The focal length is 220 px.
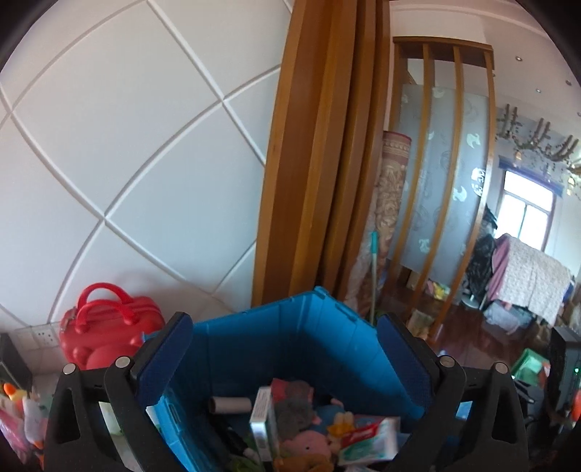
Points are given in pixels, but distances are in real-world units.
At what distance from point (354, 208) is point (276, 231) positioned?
377mm

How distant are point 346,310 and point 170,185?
0.52m

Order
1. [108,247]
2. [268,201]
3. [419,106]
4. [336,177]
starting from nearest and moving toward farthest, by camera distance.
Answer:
[108,247]
[268,201]
[336,177]
[419,106]

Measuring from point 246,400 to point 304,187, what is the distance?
61.4cm

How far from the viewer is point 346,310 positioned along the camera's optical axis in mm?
461

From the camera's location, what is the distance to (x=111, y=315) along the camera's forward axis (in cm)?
38.6

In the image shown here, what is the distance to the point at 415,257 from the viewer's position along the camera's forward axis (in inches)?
48.73

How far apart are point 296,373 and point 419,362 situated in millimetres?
596

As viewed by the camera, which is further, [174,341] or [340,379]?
[340,379]

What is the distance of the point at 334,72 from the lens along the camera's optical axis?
1.654 feet

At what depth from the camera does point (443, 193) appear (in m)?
1.03

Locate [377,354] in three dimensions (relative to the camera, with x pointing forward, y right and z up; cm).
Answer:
(39.3, 18.5, -21.5)

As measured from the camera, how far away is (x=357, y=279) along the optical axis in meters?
1.03

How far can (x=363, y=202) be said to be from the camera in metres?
0.85

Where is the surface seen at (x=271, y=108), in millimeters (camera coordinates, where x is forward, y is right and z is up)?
(595, -49, 432)

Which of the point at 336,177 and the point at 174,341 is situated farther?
the point at 336,177

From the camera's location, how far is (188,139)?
481mm
